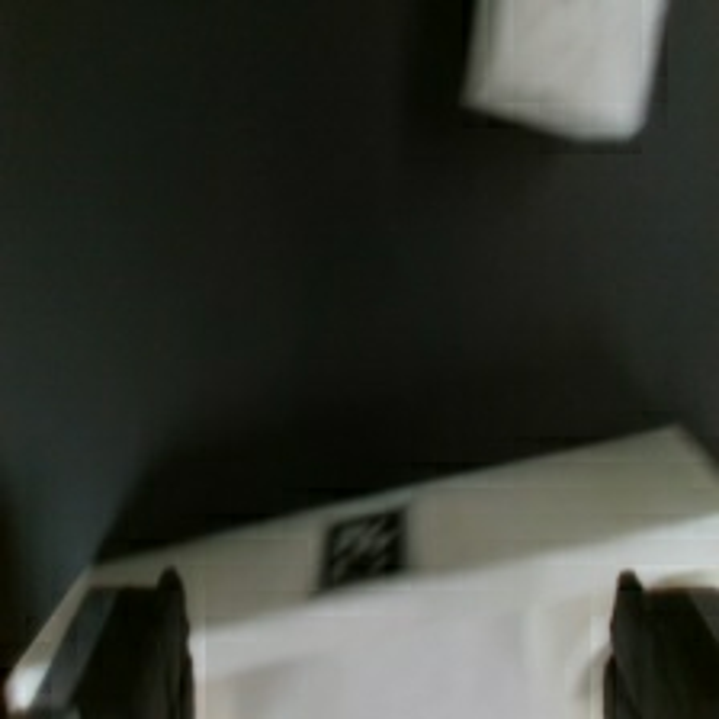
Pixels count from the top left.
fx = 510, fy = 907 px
> Distance from camera: which is greater, the surface at (694, 110) or the surface at (659, 656)?
The surface at (694, 110) is deeper.
> What's the distance to the surface at (107, 386) from the camera position?
That's 14.1 cm.
> I need to know if the surface at (354, 85) is closer than 30 cm to the camera. Reply YES or NO.
YES
> The surface at (97, 213) closer than 9.6 cm to the lens? Reply YES or NO.
NO
